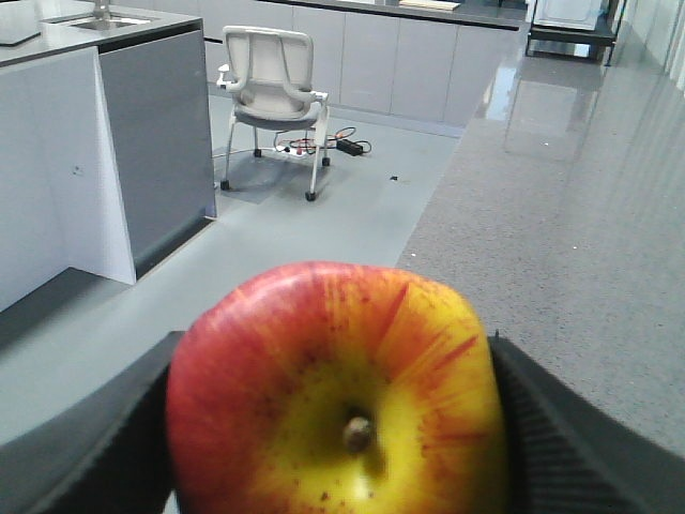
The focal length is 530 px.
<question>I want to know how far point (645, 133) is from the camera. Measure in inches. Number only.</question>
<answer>58.0</answer>
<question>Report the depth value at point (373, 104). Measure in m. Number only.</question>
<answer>3.931</answer>
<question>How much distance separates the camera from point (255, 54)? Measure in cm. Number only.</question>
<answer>249.7</answer>
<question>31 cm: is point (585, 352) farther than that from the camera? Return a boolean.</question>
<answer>true</answer>
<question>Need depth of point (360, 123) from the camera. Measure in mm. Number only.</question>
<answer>4005</answer>
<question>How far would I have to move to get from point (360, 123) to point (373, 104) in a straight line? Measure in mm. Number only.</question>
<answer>173</answer>
